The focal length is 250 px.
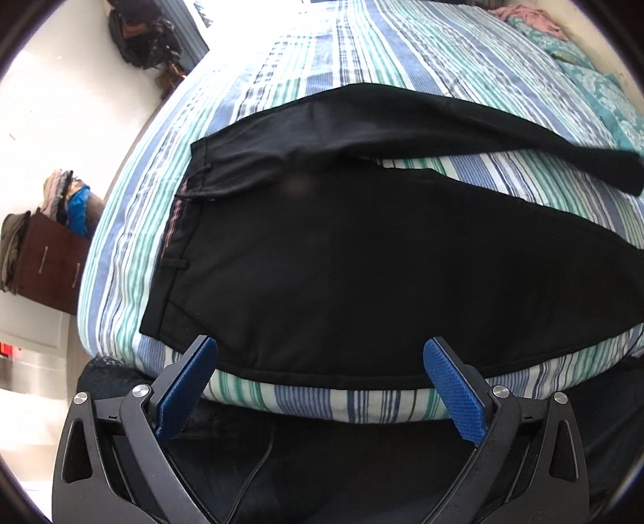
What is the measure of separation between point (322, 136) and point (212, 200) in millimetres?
168

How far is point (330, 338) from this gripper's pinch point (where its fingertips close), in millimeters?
84

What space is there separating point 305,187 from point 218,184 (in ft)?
0.41

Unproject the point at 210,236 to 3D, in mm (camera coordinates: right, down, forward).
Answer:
(-128, -37, 274)

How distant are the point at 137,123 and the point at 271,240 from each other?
8.560 feet

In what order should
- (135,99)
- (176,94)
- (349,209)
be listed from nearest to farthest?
(349,209)
(176,94)
(135,99)

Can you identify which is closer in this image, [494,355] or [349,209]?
[494,355]

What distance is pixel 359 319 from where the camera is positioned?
21.1 cm

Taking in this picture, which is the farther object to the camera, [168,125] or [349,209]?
[168,125]

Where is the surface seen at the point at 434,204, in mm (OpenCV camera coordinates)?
(120, -65, 233)

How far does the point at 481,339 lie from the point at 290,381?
173 millimetres

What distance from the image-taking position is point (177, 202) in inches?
12.64

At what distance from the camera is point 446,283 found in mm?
204

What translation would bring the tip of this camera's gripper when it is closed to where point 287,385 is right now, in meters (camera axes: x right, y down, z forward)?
(-0.027, 0.069, 0.071)

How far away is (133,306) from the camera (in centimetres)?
28.2

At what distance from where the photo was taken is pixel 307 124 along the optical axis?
1.085ft

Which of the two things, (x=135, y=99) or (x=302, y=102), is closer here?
(x=302, y=102)

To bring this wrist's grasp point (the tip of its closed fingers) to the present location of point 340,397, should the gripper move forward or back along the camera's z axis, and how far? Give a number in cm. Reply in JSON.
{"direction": "forward", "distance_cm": 6.1}

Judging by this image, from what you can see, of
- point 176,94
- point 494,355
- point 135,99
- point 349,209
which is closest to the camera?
point 494,355

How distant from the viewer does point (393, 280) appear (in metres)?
0.22

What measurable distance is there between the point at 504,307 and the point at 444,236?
91mm

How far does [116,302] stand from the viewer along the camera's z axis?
0.977 feet

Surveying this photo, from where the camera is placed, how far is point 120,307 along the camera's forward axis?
0.953 feet

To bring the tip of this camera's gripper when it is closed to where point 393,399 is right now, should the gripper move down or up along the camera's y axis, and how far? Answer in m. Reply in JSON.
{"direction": "down", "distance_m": 0.077}

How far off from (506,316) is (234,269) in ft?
0.90

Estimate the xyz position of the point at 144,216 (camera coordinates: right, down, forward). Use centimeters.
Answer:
(-30.2, -8.8, 34.8)

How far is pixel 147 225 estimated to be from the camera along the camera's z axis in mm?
334
